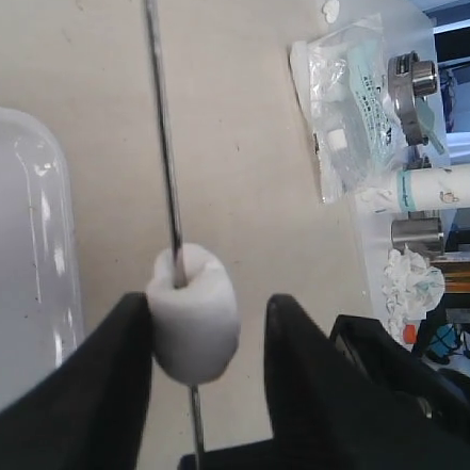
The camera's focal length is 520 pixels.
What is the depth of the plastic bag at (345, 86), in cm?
71.0
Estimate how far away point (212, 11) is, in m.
0.47
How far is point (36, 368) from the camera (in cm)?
25.2
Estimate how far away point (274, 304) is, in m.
0.11
